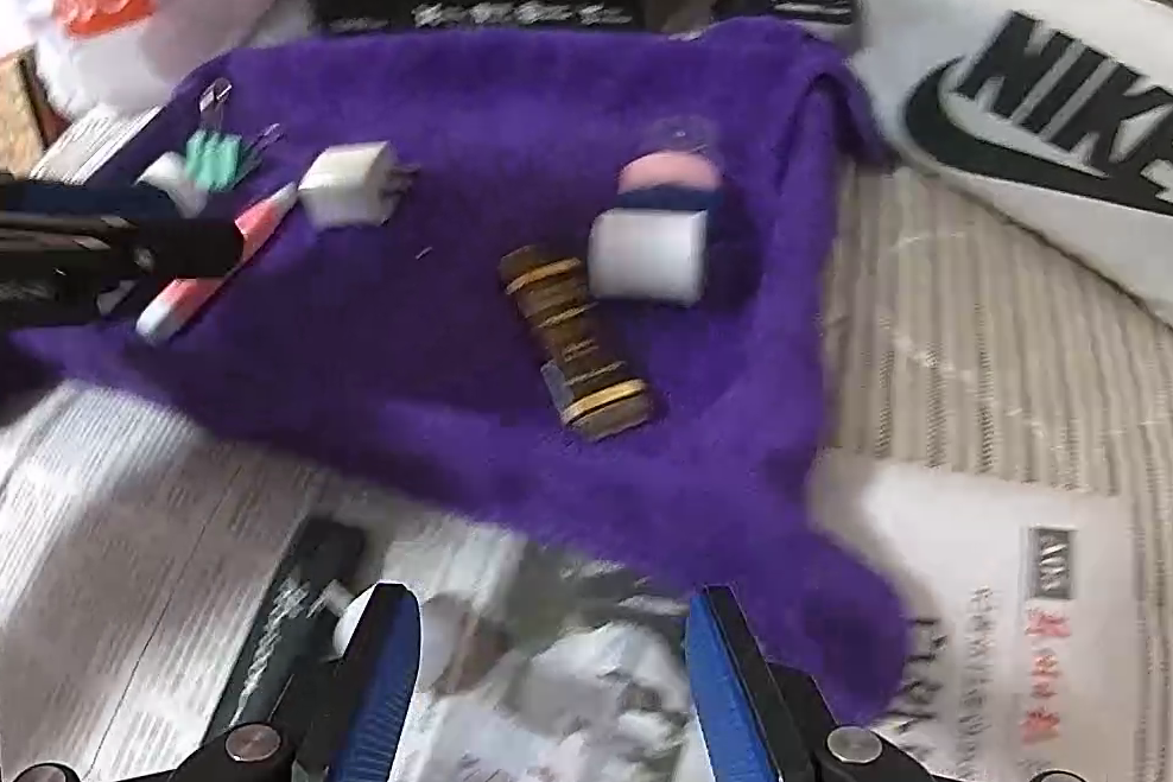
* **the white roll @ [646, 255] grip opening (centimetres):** 3.6
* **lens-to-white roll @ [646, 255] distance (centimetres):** 21.5
